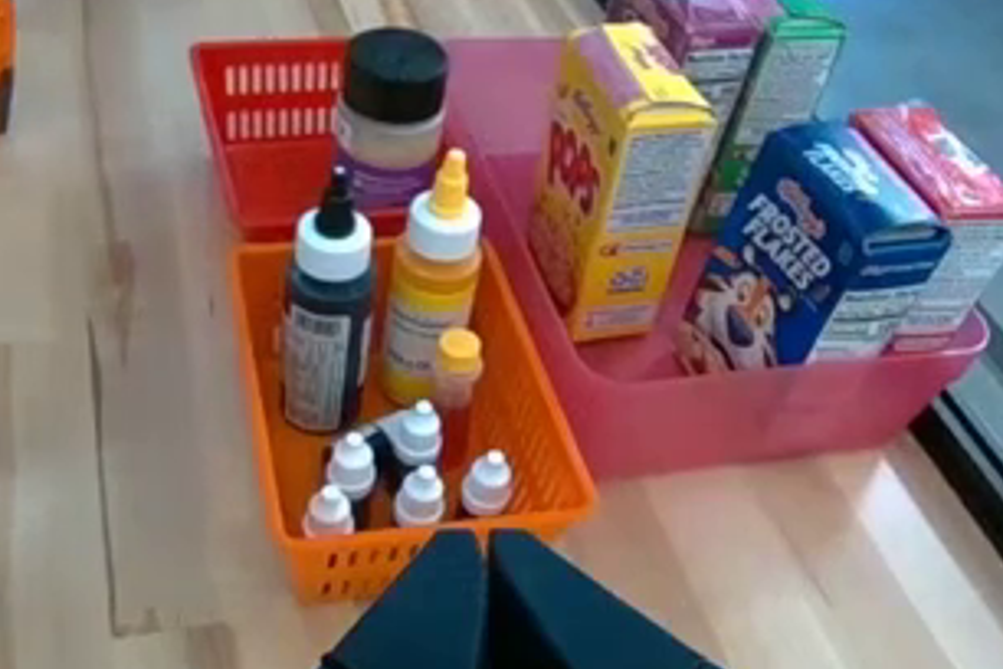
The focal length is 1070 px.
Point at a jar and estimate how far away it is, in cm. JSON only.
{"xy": [391, 100], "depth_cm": 43.9}
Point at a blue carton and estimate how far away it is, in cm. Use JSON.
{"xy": [827, 250], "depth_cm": 39.4}
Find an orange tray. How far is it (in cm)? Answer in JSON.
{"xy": [339, 568], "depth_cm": 37.1}
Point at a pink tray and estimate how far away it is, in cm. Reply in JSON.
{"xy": [660, 421], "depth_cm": 42.2}
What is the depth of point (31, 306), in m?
0.483
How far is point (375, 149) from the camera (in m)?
0.453
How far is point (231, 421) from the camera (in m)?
0.451
